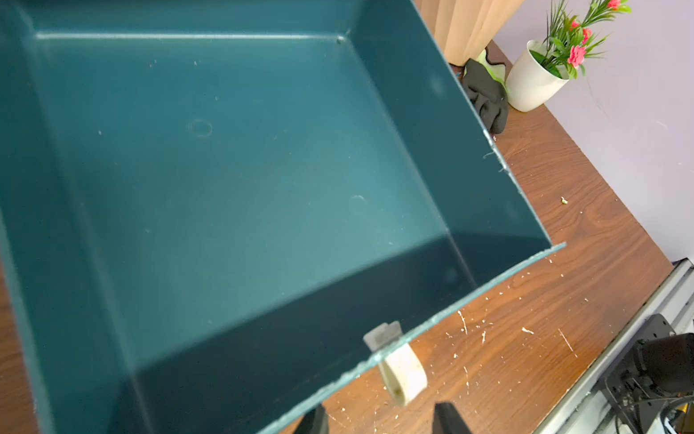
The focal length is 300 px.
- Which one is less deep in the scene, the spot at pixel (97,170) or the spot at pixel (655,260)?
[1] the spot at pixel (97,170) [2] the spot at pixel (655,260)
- [1]
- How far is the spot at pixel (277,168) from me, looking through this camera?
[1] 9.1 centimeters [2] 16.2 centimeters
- [2]
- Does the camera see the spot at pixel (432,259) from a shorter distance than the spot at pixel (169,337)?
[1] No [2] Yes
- [1]
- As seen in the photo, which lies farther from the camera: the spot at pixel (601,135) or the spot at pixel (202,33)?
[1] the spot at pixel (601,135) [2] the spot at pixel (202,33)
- [1]
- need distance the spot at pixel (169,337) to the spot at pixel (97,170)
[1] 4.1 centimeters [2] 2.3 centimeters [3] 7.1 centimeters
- [3]
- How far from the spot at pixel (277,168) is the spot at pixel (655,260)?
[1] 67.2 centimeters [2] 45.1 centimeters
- [1]
